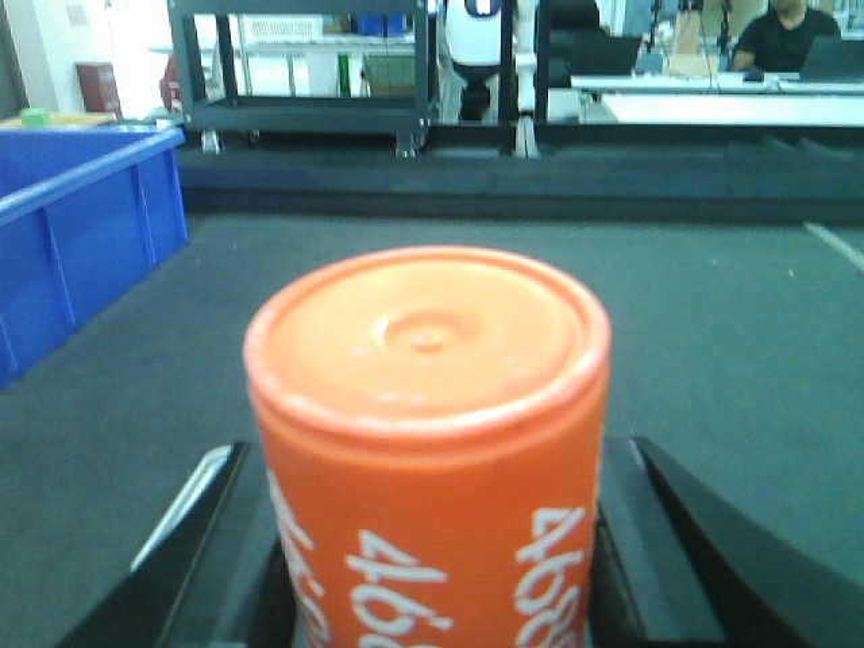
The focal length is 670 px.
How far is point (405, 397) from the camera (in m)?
0.070
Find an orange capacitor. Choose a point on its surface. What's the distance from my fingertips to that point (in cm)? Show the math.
Where the fingertips would meet: at (432, 468), depth ≈ 12.0 cm
Orange capacitor: at (429, 432), depth ≈ 6.6 cm
Ahead = object depth - fingertip depth = 6.6 - 12.0 = -5.4 cm
Right of the fingertips ≈ 0.0 cm
Down from the fingertips ≈ -1.7 cm
Straight-line distance = √(ahead² + right² + down²) = √((-5.4)² + 0.0² + (-1.7)²) = 5.7 cm
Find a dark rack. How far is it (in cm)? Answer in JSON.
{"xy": [319, 116], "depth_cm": 186.5}
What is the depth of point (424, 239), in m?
1.057
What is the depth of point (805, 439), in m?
0.577
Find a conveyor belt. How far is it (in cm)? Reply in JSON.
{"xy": [702, 311], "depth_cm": 80.9}
